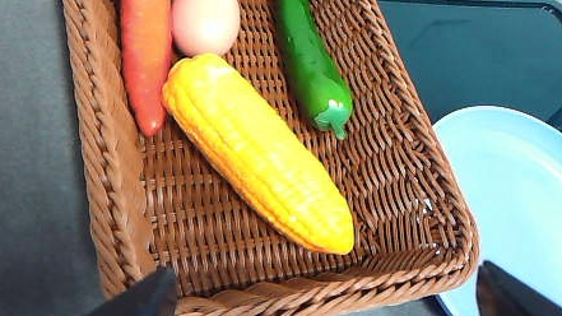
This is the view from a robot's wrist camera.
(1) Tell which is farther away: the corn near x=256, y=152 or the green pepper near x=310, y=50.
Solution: The green pepper.
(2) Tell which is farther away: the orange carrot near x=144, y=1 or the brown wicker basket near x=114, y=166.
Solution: The orange carrot.
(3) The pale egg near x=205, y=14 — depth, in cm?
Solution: 35.5cm.
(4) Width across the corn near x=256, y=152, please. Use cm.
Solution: 4.4cm.
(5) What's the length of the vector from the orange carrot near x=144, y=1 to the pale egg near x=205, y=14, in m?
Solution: 0.036m.
